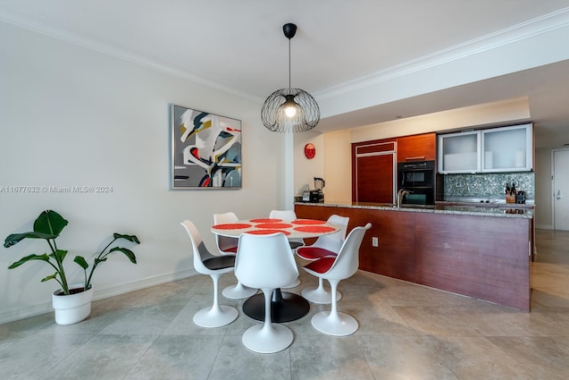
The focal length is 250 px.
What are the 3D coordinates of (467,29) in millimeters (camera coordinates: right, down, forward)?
(1657, -1448, 2228)

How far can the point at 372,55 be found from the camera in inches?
105

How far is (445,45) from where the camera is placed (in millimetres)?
2463

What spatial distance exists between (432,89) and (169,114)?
3036 millimetres

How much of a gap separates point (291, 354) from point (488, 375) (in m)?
1.20

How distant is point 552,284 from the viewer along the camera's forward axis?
2.86m

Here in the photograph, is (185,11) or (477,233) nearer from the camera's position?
(185,11)

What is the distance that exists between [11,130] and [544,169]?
32.3 feet

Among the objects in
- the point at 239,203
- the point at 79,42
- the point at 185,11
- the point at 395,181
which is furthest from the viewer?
the point at 395,181

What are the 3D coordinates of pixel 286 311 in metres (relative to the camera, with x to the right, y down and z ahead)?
(0.02, 1.11, 2.25)

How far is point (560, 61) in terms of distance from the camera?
6.77ft

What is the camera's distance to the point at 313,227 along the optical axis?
228 centimetres

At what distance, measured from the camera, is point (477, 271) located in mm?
2518

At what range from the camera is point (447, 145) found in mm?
4534

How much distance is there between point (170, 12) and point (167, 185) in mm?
1769

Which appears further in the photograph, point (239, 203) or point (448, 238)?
point (239, 203)

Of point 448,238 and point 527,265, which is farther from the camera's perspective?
point 448,238

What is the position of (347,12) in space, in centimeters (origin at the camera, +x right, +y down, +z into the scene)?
(52, -146, 201)

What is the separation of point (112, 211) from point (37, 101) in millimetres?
1158

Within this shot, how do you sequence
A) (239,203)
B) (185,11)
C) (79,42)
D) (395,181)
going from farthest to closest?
(395,181), (239,203), (79,42), (185,11)

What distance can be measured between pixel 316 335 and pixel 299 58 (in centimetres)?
273

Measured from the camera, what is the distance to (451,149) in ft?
14.7

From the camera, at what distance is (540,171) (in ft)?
20.7
